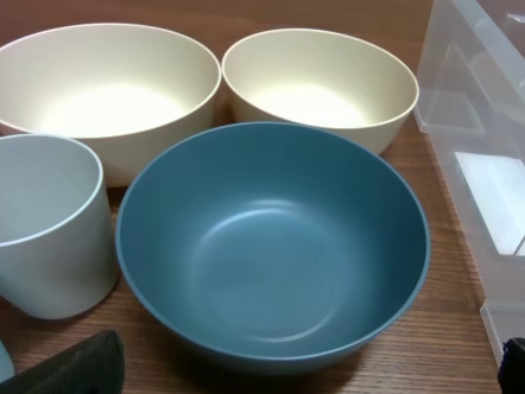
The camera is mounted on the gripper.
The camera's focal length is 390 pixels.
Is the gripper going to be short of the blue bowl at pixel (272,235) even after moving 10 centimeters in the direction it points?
Yes.

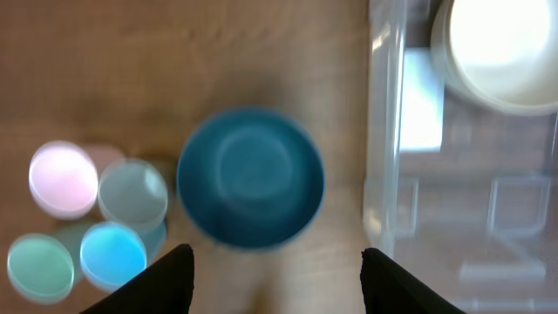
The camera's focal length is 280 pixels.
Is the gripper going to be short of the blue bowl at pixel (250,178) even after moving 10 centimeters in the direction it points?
Yes.

